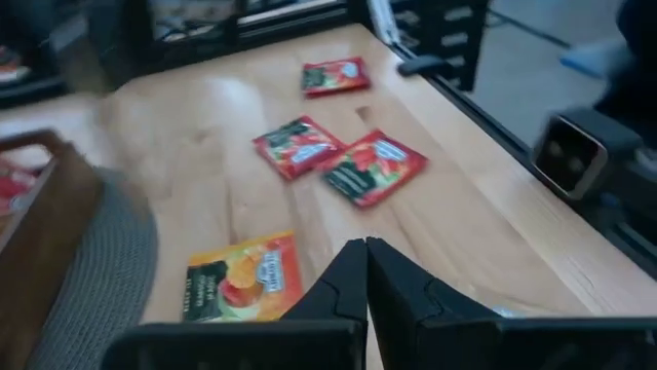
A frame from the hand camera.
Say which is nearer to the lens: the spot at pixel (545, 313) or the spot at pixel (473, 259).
the spot at pixel (545, 313)

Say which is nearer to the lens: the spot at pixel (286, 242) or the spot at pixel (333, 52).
the spot at pixel (286, 242)

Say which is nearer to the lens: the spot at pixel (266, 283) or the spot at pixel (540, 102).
the spot at pixel (266, 283)

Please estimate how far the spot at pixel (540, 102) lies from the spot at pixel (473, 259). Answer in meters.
1.727 m

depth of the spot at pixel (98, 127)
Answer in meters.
0.397 m

